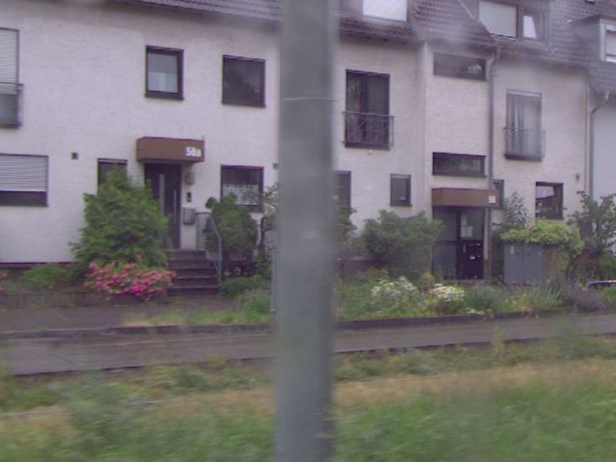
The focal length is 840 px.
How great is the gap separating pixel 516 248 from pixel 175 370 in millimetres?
17067

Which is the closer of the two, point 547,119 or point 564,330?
point 564,330

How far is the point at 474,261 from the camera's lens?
81.7ft

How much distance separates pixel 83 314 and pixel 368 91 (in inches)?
457

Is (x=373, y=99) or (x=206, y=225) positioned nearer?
(x=206, y=225)

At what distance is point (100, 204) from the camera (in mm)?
19137

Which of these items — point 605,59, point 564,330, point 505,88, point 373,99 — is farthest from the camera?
point 605,59

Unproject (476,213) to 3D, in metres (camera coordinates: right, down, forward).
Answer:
(5.14, -0.53, 25.25)

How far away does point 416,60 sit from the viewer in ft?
79.6

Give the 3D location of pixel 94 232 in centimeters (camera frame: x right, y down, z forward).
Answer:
(-473, 3, 1898)

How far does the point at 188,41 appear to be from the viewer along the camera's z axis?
70.2 feet

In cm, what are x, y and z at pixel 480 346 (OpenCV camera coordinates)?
(219, 141, 1050)

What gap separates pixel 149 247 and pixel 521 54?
13.7 metres

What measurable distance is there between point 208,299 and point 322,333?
46.9 ft

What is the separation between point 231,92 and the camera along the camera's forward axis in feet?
83.7

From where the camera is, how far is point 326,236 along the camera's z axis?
4011mm

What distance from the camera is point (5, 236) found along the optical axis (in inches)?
767

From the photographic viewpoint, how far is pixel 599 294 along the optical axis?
18594 mm

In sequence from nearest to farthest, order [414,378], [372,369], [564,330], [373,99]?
1. [414,378]
2. [372,369]
3. [564,330]
4. [373,99]

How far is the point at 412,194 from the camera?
24460 millimetres

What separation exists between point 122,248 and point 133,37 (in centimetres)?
528

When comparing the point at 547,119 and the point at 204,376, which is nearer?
the point at 204,376

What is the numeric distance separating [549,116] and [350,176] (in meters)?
7.71
